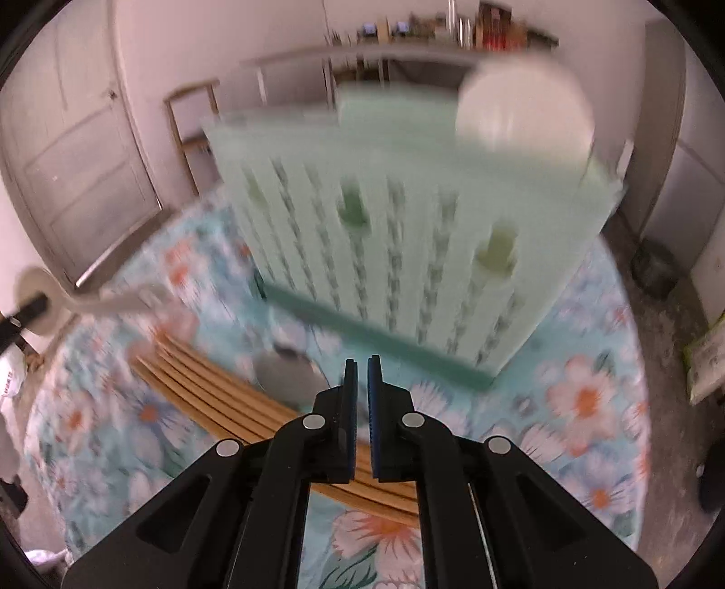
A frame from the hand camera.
Input: At what distance from the camera does the caddy located at (408, 227) appear?
Output: The caddy located at (408, 227) sits about 98mm away.
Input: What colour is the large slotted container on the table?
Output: Pale green
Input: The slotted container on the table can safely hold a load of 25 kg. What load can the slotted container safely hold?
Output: 25 kg
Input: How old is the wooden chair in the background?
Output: Can't tell from the photo
Input: How far apart, point to point, are the point at (212, 190) and the point at (275, 291)?
Output: roughly 278mm
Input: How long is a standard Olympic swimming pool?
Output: 50 metres
Input: From this vantage point, how far off is the point at (365, 75)?
Output: 1362mm, roughly.
Input: Estimate the distance between the camera and the point at (212, 190).
Output: 356mm or so.
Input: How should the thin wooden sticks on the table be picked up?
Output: Grip them gently around the middle so they stay together and don't snap.
